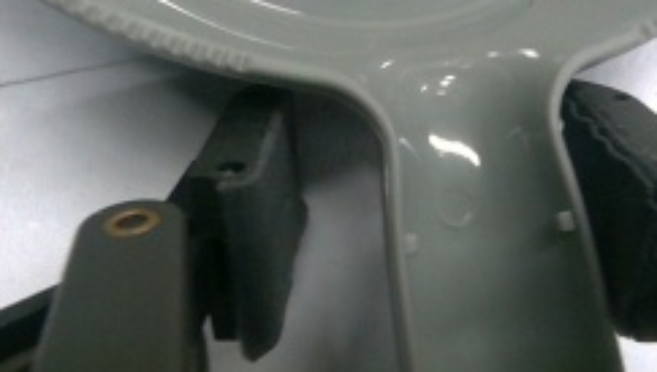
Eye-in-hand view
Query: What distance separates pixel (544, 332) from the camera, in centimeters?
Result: 7.7 cm
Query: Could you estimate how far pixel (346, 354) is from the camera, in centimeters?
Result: 10.6 cm
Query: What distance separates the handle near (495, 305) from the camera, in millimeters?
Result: 79 mm
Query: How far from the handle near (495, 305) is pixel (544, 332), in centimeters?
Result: 0.7 cm
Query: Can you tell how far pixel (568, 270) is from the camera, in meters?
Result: 0.078 m
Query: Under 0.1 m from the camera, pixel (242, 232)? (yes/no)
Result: yes
